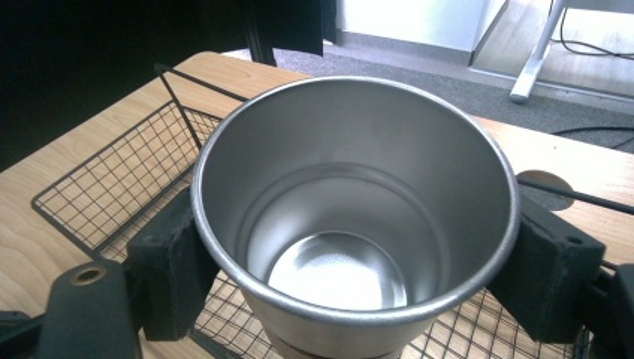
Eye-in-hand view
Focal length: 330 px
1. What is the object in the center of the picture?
An empty metal cup
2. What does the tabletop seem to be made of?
It looks like light-coloured wood or a wood-effect board.
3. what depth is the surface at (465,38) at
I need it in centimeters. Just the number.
156.5
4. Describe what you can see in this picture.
A silver cup, empty inside, is held between two black gripper fingers in the middle of the view. Below it is a black wire basket or rack on a light wooden table. Behind the table are a grey floor, some dark cables and a pale furniture leg.
